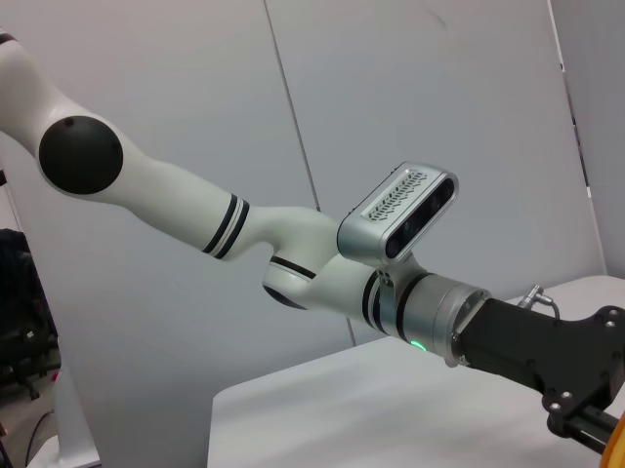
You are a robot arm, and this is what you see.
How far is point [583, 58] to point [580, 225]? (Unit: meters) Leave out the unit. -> 0.26
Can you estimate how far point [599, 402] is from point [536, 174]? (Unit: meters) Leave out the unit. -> 0.59
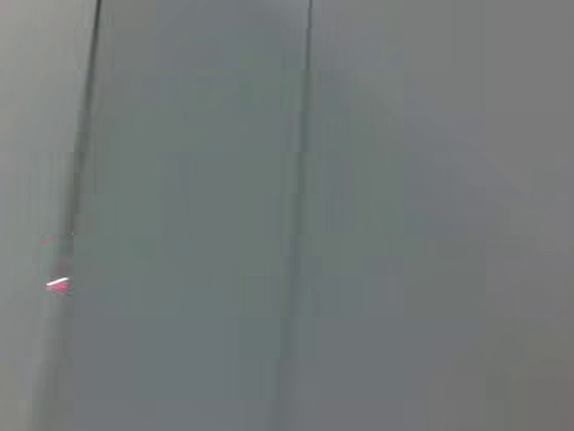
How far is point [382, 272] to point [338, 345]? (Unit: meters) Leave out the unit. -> 0.07
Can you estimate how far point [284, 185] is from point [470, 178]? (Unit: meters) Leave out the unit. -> 0.20
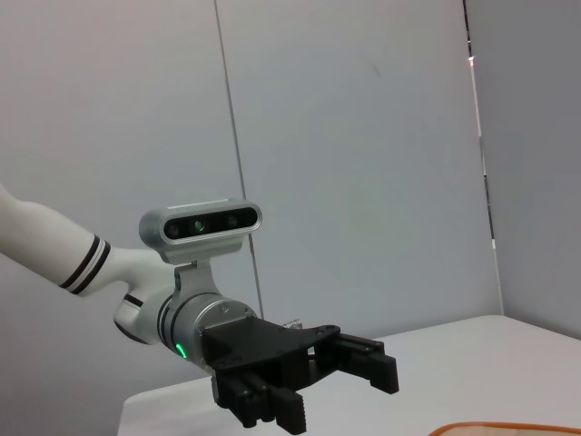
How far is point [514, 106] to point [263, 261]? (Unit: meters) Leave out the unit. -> 0.47
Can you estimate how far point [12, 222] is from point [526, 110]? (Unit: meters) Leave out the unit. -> 0.70
